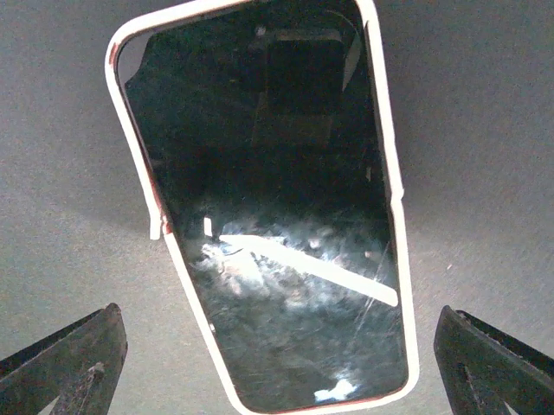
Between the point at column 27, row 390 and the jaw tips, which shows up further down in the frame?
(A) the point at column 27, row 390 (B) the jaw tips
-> A
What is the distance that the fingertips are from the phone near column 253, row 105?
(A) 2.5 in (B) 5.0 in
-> A
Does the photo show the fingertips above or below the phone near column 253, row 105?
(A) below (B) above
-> A
